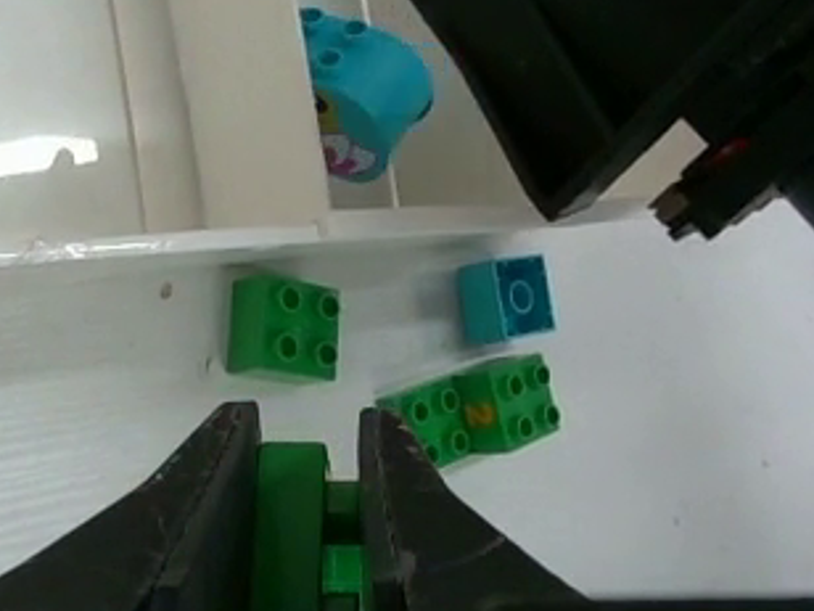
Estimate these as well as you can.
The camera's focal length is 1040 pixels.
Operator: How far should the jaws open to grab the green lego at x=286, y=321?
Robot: 0.035 m
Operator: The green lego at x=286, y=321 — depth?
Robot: 0.337 m
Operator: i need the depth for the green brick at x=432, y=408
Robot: 0.385 m
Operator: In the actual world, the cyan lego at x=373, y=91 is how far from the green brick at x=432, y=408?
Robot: 0.124 m
